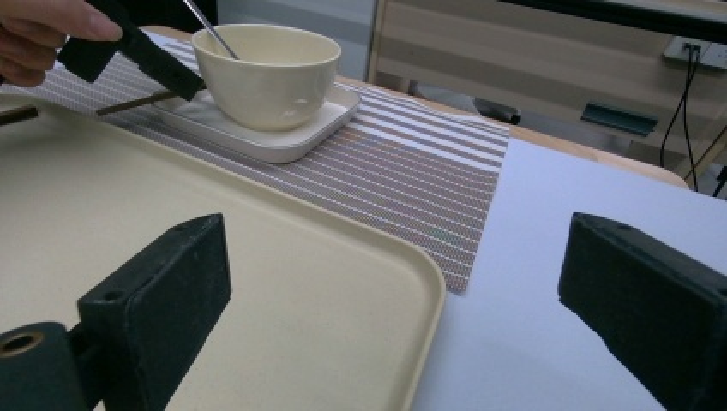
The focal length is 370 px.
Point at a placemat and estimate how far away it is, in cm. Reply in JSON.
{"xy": [402, 173], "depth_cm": 29.9}
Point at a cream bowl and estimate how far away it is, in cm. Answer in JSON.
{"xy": [268, 88], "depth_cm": 27.5}
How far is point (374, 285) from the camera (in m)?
0.20
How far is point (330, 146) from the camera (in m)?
0.32
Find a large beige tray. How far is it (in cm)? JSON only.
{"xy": [316, 346], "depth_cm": 16.5}
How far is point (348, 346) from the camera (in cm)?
16.7
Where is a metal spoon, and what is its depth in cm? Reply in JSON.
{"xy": [204, 21], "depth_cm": 32.0}
